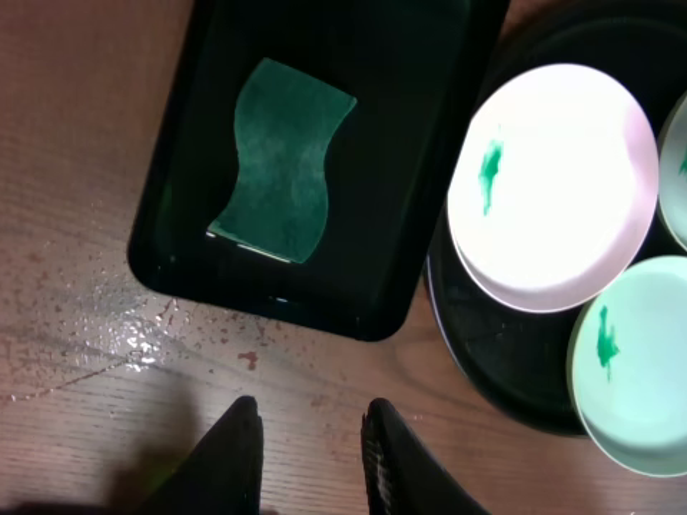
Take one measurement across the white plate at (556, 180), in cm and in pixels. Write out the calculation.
Physical size ≈ 18.4 cm
Edges: (515, 308), (594, 70)
Apparent size = √((594 − 515)² + (308 − 70)²) = 251 px
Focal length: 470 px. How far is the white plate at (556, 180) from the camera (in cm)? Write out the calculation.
Depth = focal length × physical size ÷ apparent size = 470 × 18.4 ÷ 251 = 34.5 cm
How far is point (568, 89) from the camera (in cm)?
34.2
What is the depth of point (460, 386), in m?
0.38
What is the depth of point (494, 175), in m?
0.35
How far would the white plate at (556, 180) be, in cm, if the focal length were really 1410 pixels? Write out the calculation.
Depth = focal length × physical size ÷ apparent size = 1410 × 18.4 ÷ 251 = 103.4 cm
